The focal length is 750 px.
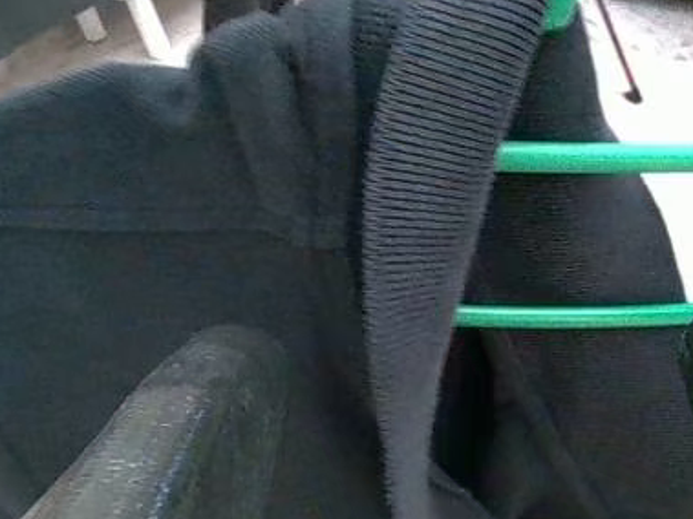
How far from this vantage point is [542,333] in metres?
0.17

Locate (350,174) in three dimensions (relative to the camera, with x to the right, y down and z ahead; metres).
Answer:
(0.001, -0.014, 0.129)

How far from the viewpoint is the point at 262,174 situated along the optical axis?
133 millimetres

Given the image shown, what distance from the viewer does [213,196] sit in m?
0.14

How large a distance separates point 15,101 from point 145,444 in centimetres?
8.8

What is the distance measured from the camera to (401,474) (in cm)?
12.9

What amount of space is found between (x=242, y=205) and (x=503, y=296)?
60 mm

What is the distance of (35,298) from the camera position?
0.504ft

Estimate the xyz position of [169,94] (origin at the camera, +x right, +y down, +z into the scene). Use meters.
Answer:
(-0.029, -0.027, 0.131)

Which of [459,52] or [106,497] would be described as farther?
[459,52]

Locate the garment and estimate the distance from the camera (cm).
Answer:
(308,243), 13.7 cm

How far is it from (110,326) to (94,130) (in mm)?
39

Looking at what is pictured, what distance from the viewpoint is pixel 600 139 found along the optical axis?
5.71 inches

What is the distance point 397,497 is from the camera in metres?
0.13

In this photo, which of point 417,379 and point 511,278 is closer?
point 417,379

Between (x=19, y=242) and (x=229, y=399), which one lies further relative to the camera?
(x=19, y=242)

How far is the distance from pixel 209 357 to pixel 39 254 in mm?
75

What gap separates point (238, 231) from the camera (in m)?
0.14
